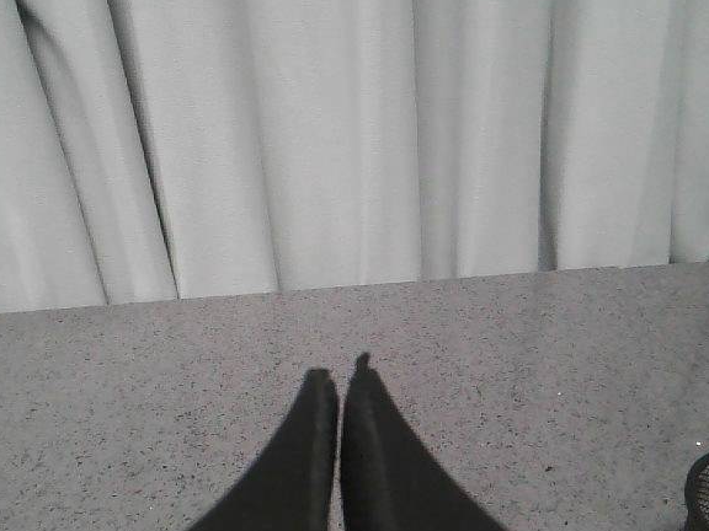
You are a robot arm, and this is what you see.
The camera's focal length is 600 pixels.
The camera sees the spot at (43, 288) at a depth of 61.1 centimeters.
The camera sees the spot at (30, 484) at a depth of 42.6 centimeters.
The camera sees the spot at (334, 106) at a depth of 59.3 centimeters.
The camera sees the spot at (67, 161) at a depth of 57.2 centimeters.
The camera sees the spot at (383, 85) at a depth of 55.1 centimeters.
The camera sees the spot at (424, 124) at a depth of 61.1 centimeters.
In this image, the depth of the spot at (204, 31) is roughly 51.9 centimeters.
